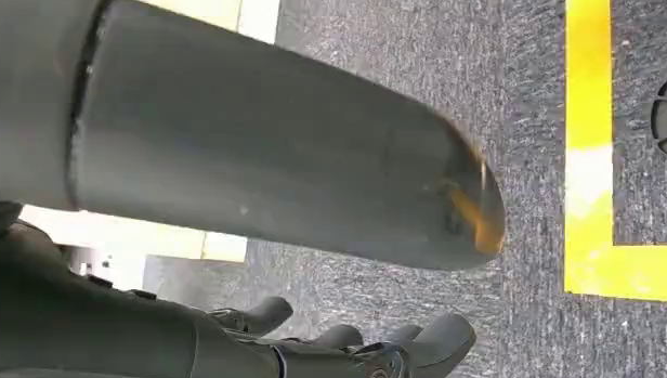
Prompt: How far is pixel (239, 300) beyond pixel (654, 197) as seen from the camera? Answer in a sentence.
Response: The distance from the camera to pixel (239, 300) minus the distance to pixel (654, 197) comes out to 36.0 in.

Prompt: Along the viewing direction, how far away is pixel (639, 185)? Tell me briefly.
Response: The camera sees pixel (639, 185) at a depth of 21.8 in.

Prompt: Work out how far pixel (433, 26) is from the camera's viewpoint. Tell me briefly.
Response: Pixel (433, 26) is at a depth of 36.2 in.

Prompt: closer to camera: pixel (449, 14) or pixel (243, 9)? Answer in a sentence.
Response: Of pixel (449, 14) and pixel (243, 9), the lower depth value goes to pixel (449, 14).

